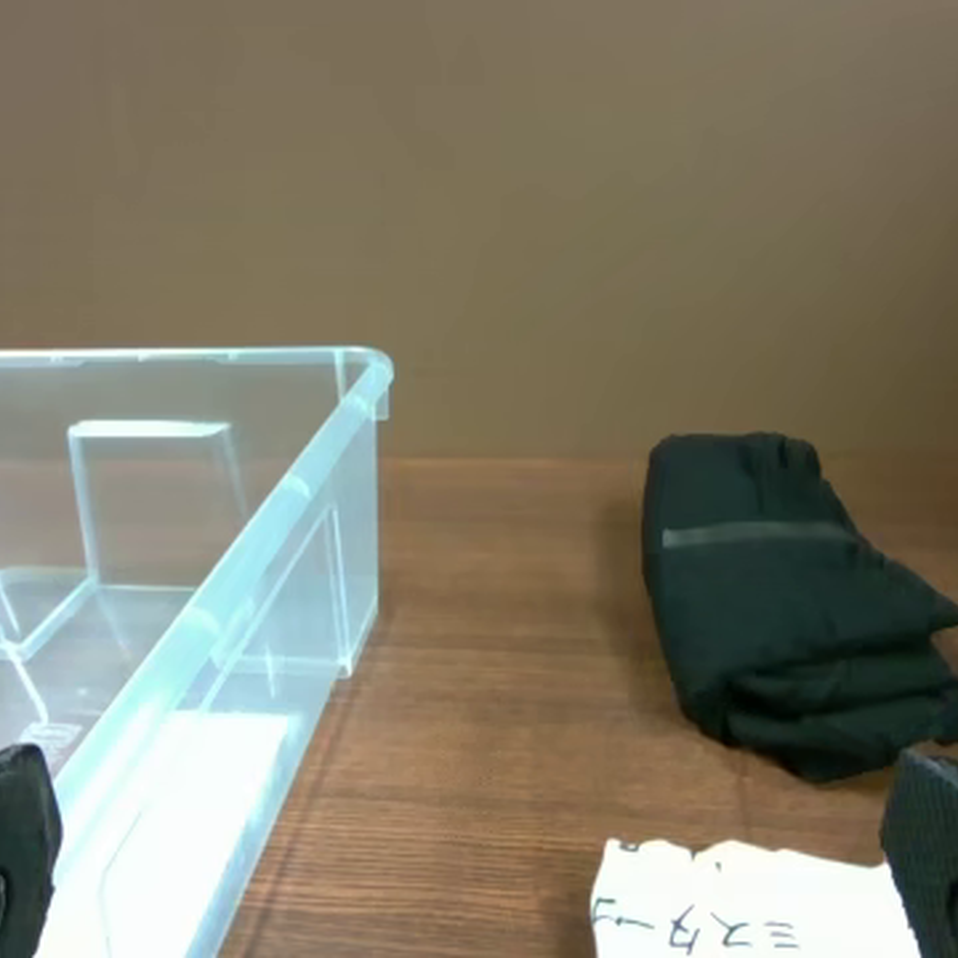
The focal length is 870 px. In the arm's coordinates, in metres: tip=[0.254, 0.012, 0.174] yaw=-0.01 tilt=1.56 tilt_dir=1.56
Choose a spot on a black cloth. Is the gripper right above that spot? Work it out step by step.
Black cloth: pixel (794, 600)
Spot straight below the gripper: below the picture
Error right in the picture ≈ 0.120 m
Error up in the picture ≈ 0.238 m
Picture right, in the arm's axes = (cos(yaw), sin(yaw)) = (cos(-0.01), sin(-0.01)) = (1.000, -0.010)
Picture up, in the arm's axes = (-sin(yaw), cos(yaw)) = (0.010, 1.000)
Move = error right × picture right + error up × picture up = 0.120 × (1.000, -0.010) + 0.238 × (0.010, 1.000) = (0.122, 0.237) m
Goal = tip + move = (0.254, 0.012) + (0.122, 0.237) = (0.376, 0.249) m
Distance to move = √(0.122² + 0.237²) = 0.267 m
Lined up (within 0.02 m)? 0.267 ≥ 0.02, so no
